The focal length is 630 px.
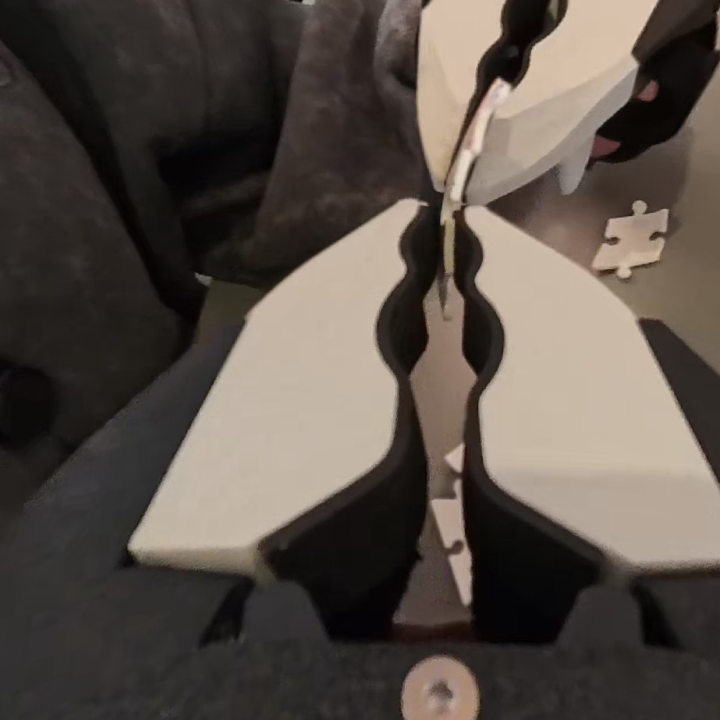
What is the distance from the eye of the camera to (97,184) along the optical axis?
353mm

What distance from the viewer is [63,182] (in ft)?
1.10

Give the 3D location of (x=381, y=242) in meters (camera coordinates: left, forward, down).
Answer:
(-0.004, 0.110, -0.021)

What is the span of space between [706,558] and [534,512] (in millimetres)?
17

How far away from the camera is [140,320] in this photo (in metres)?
0.38

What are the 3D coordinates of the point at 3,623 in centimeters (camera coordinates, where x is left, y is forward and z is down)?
(3.1, 6.7, 2.3)

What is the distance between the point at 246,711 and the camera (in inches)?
2.15

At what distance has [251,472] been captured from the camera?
0.08 metres

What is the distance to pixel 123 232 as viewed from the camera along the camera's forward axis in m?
0.37

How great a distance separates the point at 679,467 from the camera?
0.07 metres

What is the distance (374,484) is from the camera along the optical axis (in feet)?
0.24

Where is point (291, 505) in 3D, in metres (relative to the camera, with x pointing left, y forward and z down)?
(0.007, 0.072, 0.015)

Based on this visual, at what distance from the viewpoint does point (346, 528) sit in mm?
71
